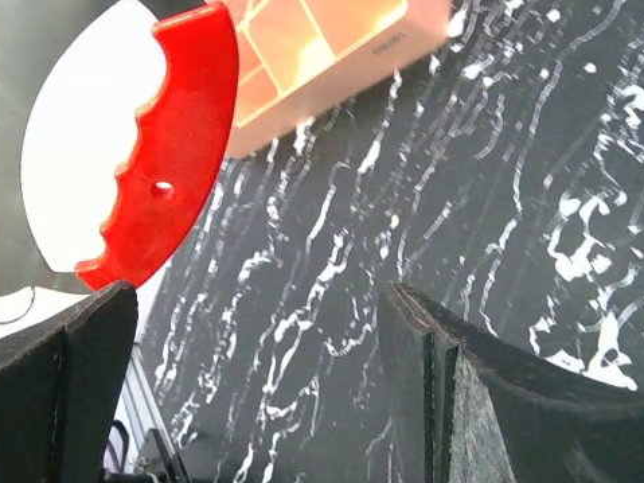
* **estimated 3D distance, pixel (x=51, y=337) to pixel (x=405, y=233):** 11 inches.
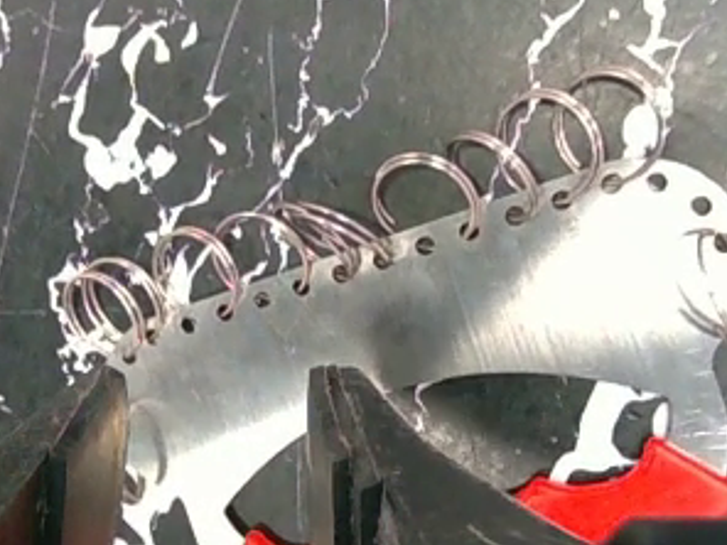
* **estimated 3D distance, pixel (x=566, y=489) to pixel (x=458, y=67):** 4 inches.
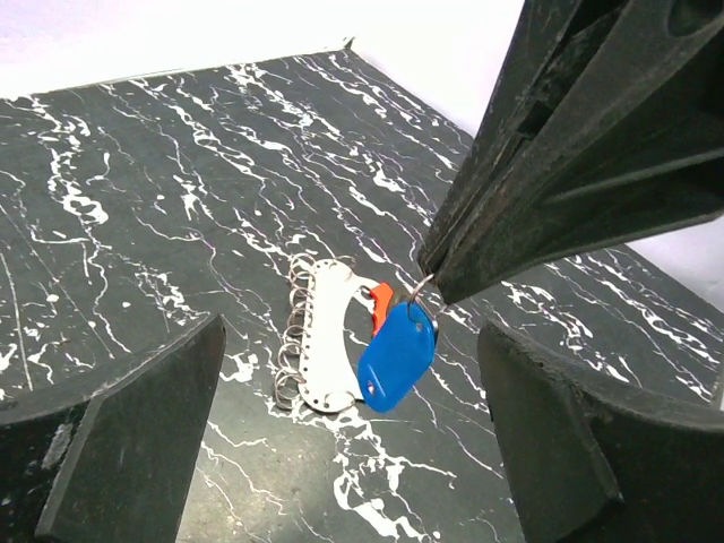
* **estimated 3D distance, pixel (x=256, y=474) to pixel (x=29, y=453):** 10 inches.
